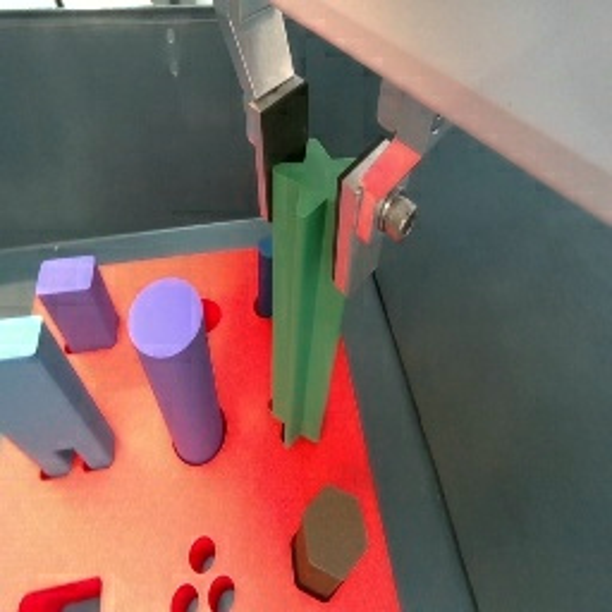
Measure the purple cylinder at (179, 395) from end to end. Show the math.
Real size ~ 10.1 cm
Edge pixels: (159, 280), (191, 463)
Apparent size = sqrt((191 - 159)**2 + (463 - 280)**2) = 186 px
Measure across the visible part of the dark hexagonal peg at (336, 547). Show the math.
Real size ~ 3.0 cm
Edge pixels: (299, 529), (359, 559)
Apparent size = sqrt((359 - 299)**2 + (559 - 529)**2) = 67 px
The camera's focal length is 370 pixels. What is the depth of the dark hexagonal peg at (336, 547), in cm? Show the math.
Distance from the camera = focal length * real size / apparent size = 370 * 3.0 / 67 = 16.6 cm
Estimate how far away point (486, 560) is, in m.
0.252
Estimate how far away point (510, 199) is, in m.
0.298
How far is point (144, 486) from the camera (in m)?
0.229
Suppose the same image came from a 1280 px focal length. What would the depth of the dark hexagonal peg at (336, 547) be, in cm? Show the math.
Distance from the camera = focal length * real size / apparent size = 1280 * 3.0 / 67 = 57.3 cm
